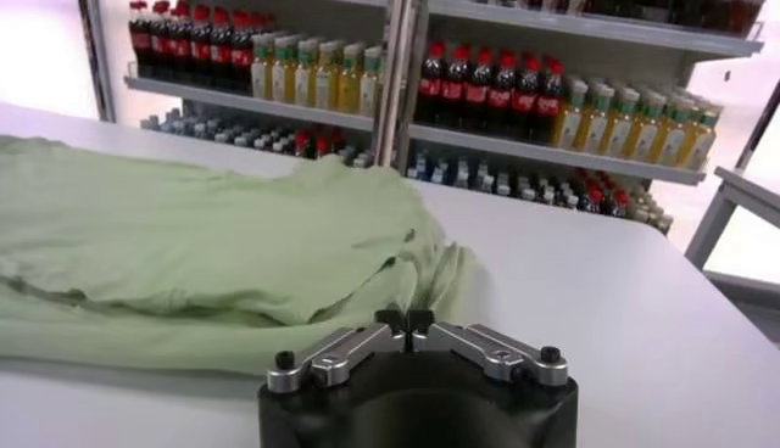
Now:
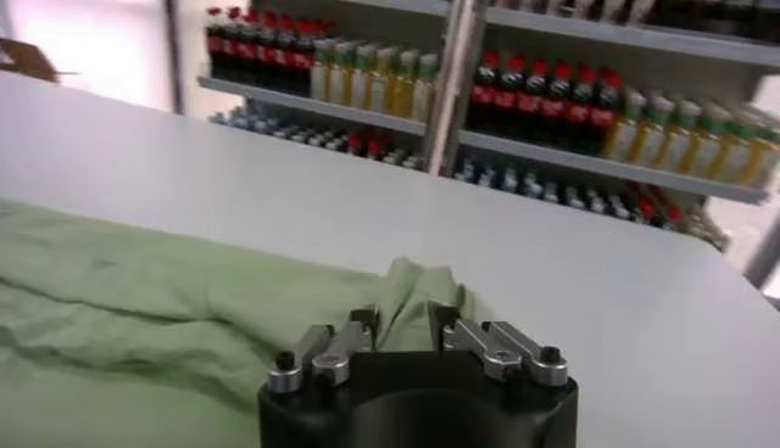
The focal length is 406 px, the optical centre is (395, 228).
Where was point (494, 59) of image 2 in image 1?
[439, 50]
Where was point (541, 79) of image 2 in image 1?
[487, 70]
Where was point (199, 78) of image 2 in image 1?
[127, 79]
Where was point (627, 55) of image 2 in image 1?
[568, 44]
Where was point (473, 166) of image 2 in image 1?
[425, 160]
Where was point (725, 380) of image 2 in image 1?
[684, 375]
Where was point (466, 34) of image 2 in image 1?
[409, 25]
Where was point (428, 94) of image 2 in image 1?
[374, 88]
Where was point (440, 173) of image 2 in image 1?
[393, 169]
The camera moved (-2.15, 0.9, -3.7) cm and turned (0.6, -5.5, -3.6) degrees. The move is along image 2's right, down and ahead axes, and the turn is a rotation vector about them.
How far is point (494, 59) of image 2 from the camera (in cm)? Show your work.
Same point in image 1: (439, 50)
Lens distortion: small
Without the rotation = (439, 50) rotated by (-0.6, 5.5, 3.6) degrees = (490, 57)
Disparity in x = 490 - 494 = -4 px, too small to triangulate
Depth by eye: about 120.8 cm
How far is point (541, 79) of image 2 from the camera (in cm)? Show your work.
Same point in image 1: (487, 70)
Lens distortion: small
Without the rotation = (487, 70) rotated by (-0.6, 5.5, 3.6) degrees = (539, 78)
Disparity in x = 539 - 541 = -2 px, too small to triangulate
Depth by eye: about 118.4 cm
